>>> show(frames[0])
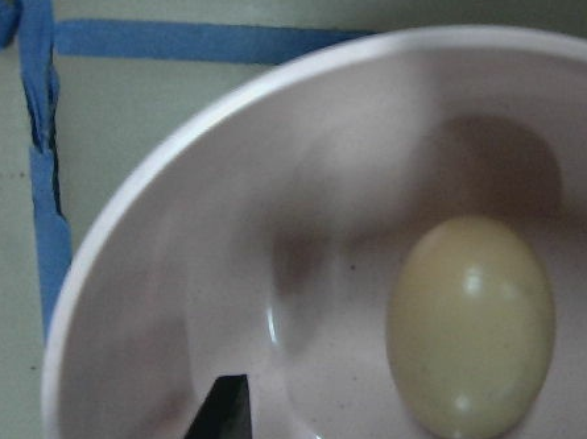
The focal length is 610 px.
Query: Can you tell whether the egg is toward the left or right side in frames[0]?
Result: Right.
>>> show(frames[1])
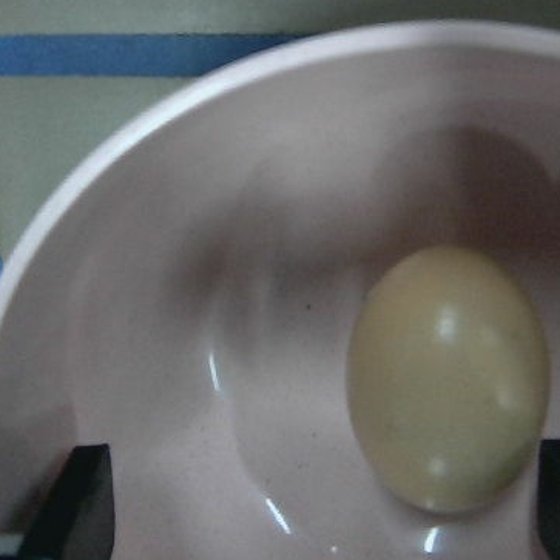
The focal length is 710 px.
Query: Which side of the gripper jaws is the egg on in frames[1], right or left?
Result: Right.
